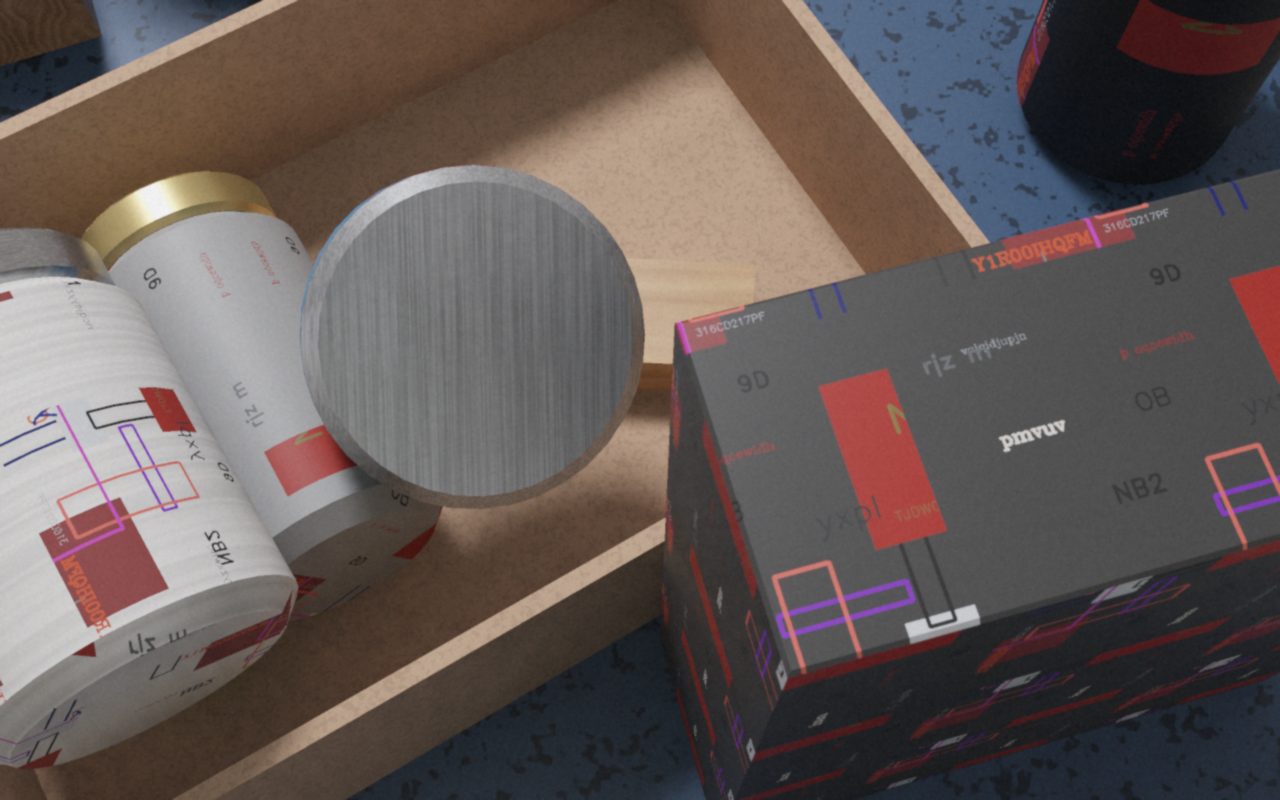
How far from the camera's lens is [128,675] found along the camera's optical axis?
32.5 cm

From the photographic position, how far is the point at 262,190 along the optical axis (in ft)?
1.618

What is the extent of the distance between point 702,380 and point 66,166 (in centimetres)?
28.4

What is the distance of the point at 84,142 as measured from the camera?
43.6cm

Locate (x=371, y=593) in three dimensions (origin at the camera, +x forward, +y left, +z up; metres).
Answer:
(0.441, 0.079, -0.057)

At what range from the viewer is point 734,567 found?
23.9cm

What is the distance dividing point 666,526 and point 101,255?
0.193 meters

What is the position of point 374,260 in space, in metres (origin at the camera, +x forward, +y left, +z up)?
(0.356, 0.063, 0.033)

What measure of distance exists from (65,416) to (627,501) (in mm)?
176

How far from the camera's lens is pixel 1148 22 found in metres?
0.420

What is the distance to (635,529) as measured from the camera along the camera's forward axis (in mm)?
449

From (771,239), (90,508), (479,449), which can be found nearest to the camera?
(90,508)

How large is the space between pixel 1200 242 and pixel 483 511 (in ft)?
0.848

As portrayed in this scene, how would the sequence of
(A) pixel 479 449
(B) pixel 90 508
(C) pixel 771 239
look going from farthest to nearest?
(C) pixel 771 239, (A) pixel 479 449, (B) pixel 90 508

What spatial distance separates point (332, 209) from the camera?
490mm

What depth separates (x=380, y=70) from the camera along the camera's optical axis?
0.483m

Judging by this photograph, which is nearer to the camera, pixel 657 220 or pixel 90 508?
pixel 90 508

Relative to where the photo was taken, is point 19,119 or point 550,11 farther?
point 550,11

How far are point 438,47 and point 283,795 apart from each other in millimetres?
244

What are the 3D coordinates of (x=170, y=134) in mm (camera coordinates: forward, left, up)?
(454, 143, 81)

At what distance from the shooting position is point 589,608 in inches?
15.32

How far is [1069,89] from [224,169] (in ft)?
0.886
